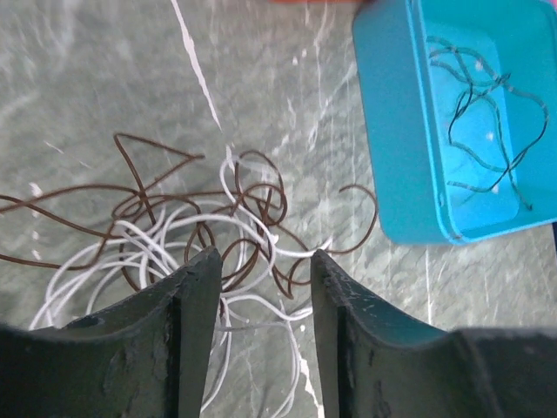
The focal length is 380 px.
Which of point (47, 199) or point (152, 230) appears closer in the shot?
point (47, 199)

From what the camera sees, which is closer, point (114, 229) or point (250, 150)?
point (114, 229)

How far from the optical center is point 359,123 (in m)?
0.277

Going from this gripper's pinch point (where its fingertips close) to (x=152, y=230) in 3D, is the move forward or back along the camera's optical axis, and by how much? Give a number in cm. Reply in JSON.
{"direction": "forward", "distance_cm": 5.1}

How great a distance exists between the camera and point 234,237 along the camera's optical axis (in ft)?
0.731

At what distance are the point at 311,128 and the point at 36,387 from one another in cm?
23.4

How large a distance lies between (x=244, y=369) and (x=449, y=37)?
0.322 metres

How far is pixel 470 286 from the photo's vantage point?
32.3cm

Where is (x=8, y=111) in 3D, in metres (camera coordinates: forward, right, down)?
(0.175, -0.126, -0.046)

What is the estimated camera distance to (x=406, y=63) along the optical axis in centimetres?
24.1

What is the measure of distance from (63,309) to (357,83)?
237 millimetres

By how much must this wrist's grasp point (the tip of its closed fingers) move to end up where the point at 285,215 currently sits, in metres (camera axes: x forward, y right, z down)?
(0.092, 0.010, -0.014)

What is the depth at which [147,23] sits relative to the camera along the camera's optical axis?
209 millimetres

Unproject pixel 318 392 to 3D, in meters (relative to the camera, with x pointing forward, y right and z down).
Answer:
(0.242, 0.026, 0.119)

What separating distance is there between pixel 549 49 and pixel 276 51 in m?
0.254

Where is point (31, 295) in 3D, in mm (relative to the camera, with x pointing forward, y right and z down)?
(173, -115, 40)

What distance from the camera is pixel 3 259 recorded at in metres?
0.169

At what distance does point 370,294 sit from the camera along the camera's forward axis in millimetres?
98

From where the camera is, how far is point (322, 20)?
268mm

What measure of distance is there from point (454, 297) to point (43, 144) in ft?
1.019

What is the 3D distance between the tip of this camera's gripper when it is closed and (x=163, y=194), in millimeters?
84

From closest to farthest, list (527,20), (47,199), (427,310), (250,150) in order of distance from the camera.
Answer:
(47,199)
(250,150)
(427,310)
(527,20)

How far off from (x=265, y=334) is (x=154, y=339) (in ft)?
0.559

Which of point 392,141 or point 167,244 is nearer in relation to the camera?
point 167,244

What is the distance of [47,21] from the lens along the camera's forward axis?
0.608 ft

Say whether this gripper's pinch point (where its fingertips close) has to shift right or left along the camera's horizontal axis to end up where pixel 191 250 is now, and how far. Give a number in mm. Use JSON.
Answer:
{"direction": "left", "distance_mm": 43}

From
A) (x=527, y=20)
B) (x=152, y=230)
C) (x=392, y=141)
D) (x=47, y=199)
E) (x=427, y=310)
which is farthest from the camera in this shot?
(x=527, y=20)
